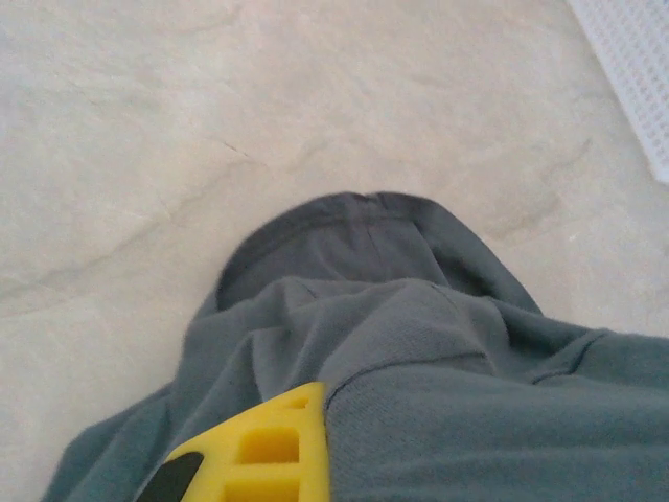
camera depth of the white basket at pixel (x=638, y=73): 402 mm
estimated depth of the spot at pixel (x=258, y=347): 161 mm
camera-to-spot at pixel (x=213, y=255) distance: 252 mm
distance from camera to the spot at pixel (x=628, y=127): 427 mm
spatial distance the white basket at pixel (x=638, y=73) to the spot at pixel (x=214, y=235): 438 mm
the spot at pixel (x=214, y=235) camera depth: 257 mm
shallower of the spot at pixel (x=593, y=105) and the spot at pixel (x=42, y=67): The spot at pixel (x=42, y=67)
